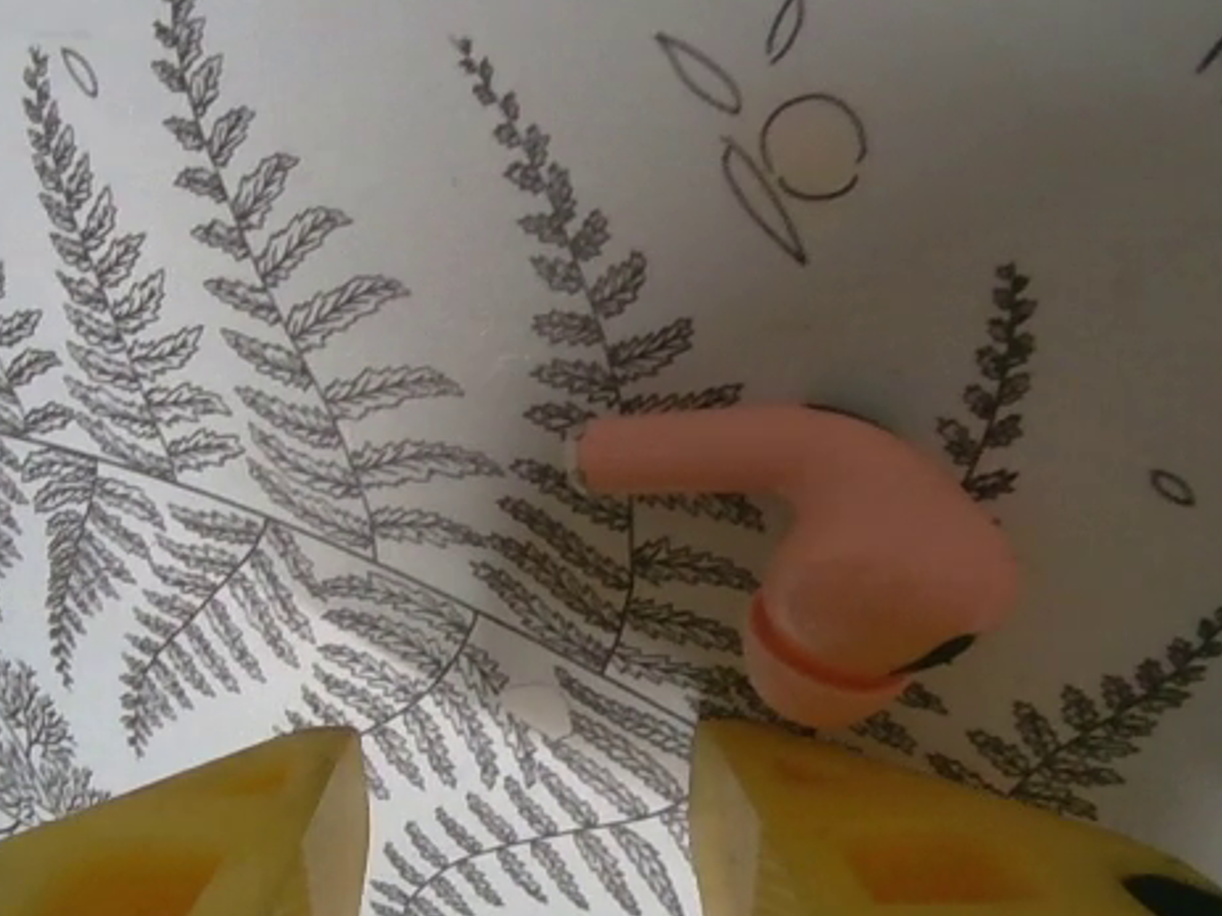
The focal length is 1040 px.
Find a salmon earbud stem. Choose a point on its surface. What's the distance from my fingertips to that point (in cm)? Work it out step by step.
Where the fingertips would meet: pixel (530, 769), depth ≈ 9.3 cm
Salmon earbud stem: pixel (893, 568), depth ≈ 7.4 cm
Forward = object depth - fingertip depth = 7.4 - 9.3 = -1.9 cm
Right of the fingertips ≈ 2.6 cm
Down from the fingertips ≈ -2.2 cm
Total distance = √(forward² + right² + down²) = √((-1.9)² + 2.6² + (-2.2)²) = 3.9 cm
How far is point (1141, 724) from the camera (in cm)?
7.6
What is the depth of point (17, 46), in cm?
9.9
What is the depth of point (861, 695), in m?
0.08
